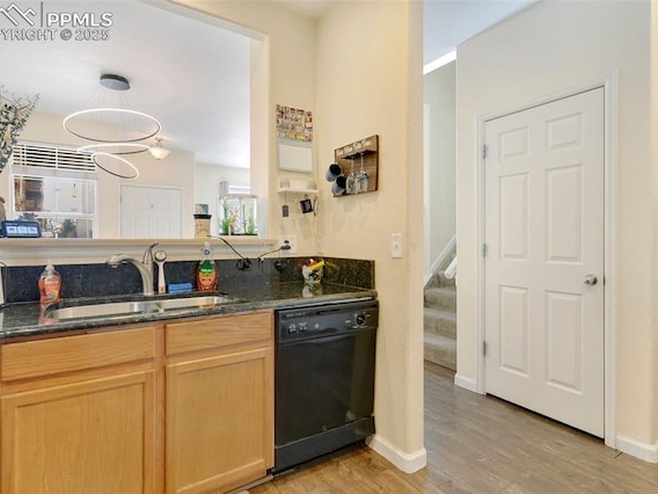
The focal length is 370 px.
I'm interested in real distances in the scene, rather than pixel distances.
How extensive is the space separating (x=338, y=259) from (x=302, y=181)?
58 cm

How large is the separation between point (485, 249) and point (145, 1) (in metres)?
2.73

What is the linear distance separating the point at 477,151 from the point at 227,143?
4542mm

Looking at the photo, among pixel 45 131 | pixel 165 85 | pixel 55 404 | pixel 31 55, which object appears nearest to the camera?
pixel 55 404

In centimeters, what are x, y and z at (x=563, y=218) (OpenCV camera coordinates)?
(152, -18, 238)

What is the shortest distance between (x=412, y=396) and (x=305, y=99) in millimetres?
2006

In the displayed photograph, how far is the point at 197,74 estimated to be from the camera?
3.61 m

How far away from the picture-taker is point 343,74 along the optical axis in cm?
238

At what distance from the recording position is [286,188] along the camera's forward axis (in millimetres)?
2400

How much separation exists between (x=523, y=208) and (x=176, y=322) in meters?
2.33

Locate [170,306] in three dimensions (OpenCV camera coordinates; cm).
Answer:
(-83, 31, 199)

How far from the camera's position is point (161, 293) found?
2.05 metres

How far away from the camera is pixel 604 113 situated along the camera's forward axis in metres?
2.16

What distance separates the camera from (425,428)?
93.4 inches

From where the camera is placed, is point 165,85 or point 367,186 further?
point 165,85

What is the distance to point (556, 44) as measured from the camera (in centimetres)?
241

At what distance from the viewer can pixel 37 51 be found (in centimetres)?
317

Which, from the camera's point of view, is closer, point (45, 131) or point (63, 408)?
point (63, 408)

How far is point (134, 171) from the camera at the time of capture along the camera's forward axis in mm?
5975

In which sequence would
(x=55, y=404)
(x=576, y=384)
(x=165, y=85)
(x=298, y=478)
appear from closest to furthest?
(x=55, y=404) < (x=298, y=478) < (x=576, y=384) < (x=165, y=85)

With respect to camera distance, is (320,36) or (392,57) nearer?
(392,57)

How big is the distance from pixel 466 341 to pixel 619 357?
1.06 metres

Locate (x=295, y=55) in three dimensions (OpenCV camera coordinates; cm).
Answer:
(-22, -130, 255)
